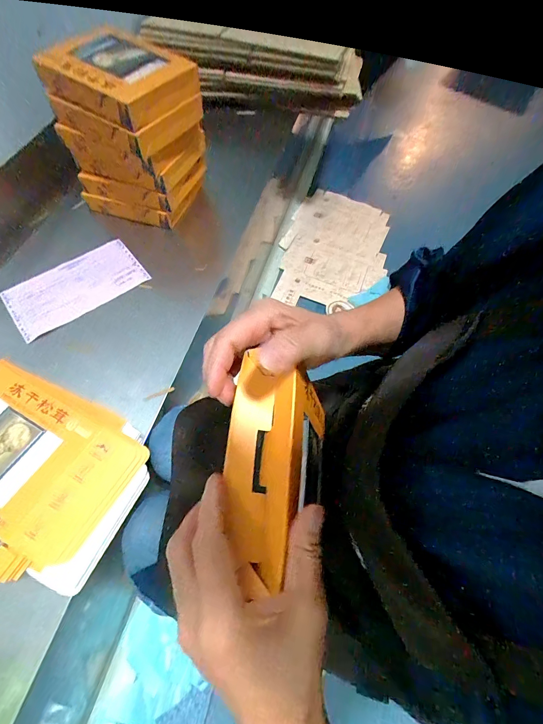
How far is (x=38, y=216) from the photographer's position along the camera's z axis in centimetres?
72.1

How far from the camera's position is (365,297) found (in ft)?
3.619

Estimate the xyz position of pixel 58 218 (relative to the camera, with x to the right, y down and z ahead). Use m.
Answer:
(-0.467, -0.315, 0.725)

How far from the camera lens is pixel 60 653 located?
667 millimetres

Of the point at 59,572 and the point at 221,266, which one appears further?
the point at 221,266

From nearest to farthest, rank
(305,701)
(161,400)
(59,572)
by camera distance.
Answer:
(305,701), (59,572), (161,400)

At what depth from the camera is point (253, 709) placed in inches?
6.64

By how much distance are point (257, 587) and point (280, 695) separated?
4.7cm

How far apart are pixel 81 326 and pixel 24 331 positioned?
94 millimetres

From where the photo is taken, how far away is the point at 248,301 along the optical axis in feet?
3.569

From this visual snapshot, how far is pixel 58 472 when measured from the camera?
16.70 inches

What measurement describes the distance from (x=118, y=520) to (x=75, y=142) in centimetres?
62.9

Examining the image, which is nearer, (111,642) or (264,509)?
(264,509)

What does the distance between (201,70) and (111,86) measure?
554mm

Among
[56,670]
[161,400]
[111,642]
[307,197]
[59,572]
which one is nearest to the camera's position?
[59,572]

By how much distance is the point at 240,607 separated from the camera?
0.566 ft

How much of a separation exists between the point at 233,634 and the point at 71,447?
0.369 m

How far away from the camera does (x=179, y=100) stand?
1.857 feet

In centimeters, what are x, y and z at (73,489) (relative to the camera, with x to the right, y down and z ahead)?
(-25.0, 16.1, 41.7)

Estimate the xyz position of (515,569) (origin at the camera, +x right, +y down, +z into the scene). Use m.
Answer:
(0.171, 0.146, 0.232)

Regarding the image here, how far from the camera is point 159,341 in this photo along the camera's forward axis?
1.868 feet

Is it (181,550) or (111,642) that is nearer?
(181,550)

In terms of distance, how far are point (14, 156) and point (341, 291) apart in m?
0.870
